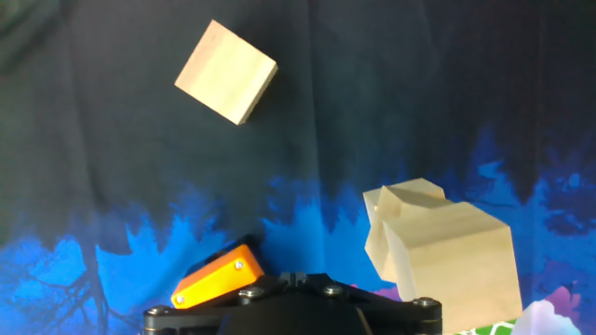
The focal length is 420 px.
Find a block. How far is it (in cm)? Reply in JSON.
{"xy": [228, 71], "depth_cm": 33.8}
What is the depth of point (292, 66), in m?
0.396
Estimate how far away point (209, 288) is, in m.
0.360
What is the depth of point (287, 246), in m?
0.423
